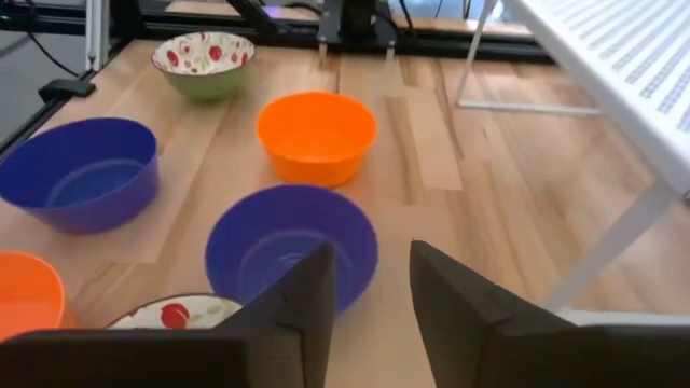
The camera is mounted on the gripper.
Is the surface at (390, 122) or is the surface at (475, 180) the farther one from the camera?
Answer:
surface at (390, 122)
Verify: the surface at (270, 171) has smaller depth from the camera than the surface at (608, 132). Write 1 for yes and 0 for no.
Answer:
1
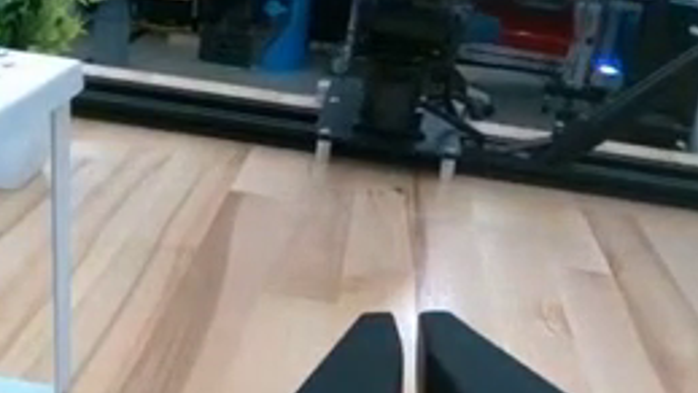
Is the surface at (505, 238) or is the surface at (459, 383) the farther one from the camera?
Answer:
surface at (505, 238)
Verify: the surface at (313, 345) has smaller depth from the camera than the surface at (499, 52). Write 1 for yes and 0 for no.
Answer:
1
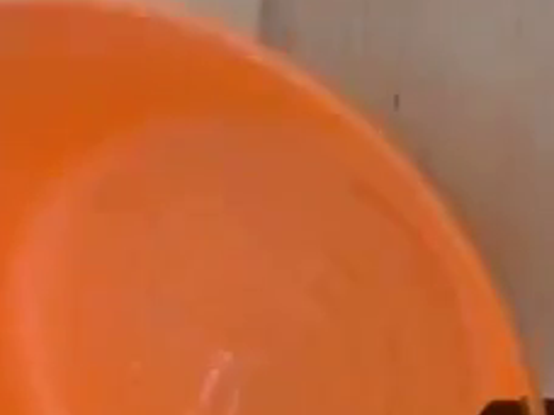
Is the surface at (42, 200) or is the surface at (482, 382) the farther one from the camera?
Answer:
surface at (42, 200)
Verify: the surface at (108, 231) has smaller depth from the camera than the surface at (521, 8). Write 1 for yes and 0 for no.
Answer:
0
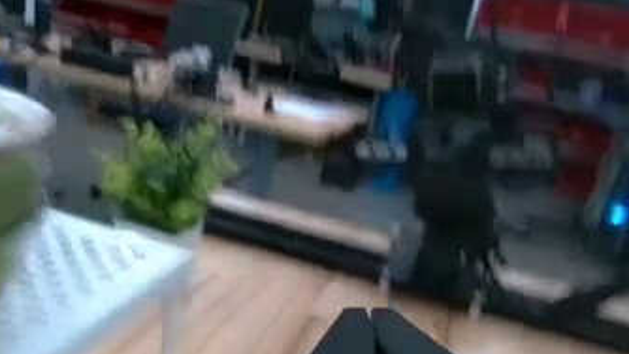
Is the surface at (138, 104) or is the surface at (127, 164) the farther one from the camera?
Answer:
surface at (138, 104)
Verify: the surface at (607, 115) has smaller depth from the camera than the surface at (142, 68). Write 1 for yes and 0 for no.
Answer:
0
